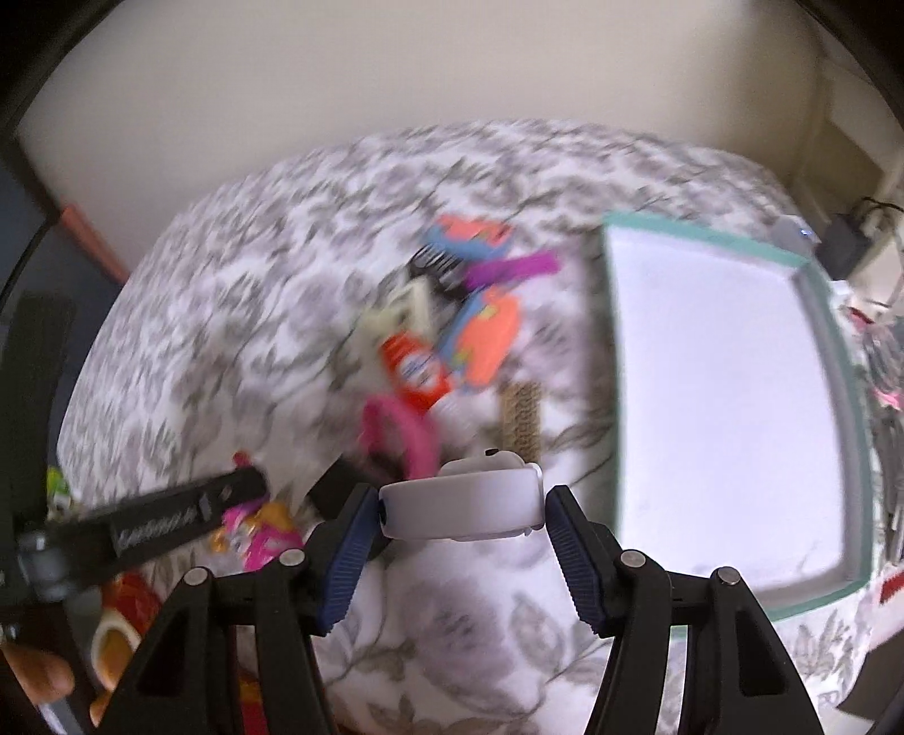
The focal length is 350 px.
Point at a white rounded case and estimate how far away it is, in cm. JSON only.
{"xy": [452, 512], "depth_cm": 10.4}
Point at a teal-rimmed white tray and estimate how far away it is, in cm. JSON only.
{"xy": [707, 235], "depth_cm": 22.1}
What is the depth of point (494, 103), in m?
0.381
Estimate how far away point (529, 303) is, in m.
0.249
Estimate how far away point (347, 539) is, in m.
0.086
